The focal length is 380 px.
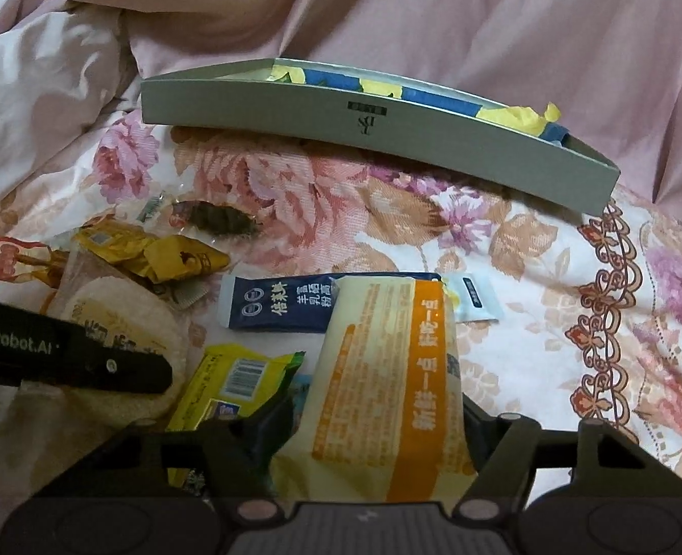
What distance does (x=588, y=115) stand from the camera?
0.44 metres

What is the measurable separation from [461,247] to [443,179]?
1.87 inches

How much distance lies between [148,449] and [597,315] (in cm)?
28.3

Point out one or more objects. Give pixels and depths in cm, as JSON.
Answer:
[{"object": "orange bread pack", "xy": [392, 363], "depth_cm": 13.1}, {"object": "rumpled pink quilt", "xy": [468, 21], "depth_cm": 40.4}, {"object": "floral bedspread", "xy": [545, 281], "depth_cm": 23.2}]

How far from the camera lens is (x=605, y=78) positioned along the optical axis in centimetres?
39.1

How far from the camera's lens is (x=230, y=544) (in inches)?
1.74

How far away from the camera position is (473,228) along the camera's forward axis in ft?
0.78

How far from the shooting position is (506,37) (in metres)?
0.39

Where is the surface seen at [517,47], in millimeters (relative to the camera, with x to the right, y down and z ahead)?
(226, -314, 396)

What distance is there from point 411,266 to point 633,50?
49.9 centimetres

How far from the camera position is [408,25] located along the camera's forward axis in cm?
44.0

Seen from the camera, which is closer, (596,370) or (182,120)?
(596,370)

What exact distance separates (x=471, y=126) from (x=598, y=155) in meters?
0.12

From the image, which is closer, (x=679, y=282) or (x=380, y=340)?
(x=380, y=340)

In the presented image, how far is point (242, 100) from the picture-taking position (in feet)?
0.74

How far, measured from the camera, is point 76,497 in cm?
4.7

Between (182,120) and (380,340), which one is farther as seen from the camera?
(182,120)

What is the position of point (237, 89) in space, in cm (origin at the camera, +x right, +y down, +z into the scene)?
(-6.9, -12.3, 21.9)
